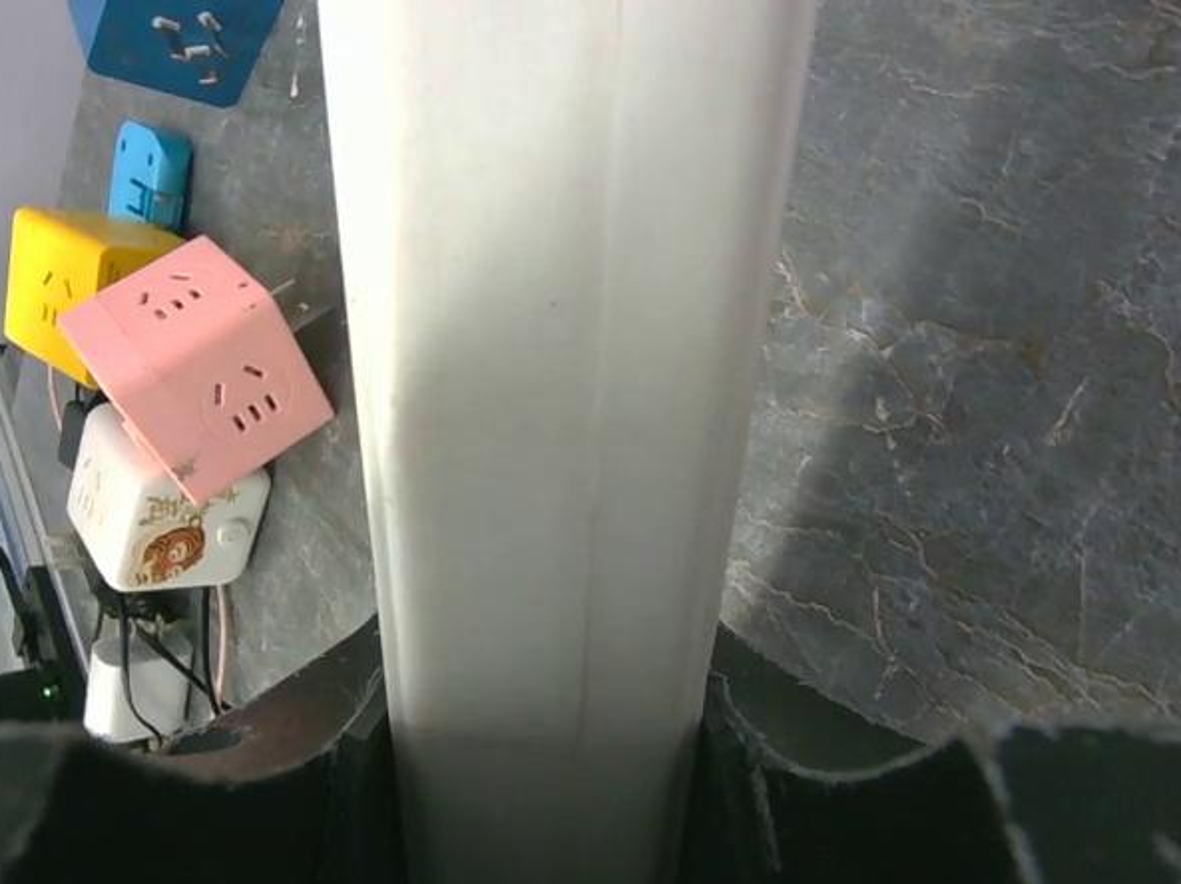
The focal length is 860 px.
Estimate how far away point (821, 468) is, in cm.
18.4
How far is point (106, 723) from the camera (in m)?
0.40
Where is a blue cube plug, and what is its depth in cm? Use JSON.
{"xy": [176, 48], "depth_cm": 33.4}
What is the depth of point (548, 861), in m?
0.08
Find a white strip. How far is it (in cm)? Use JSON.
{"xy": [562, 134], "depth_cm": 5.3}
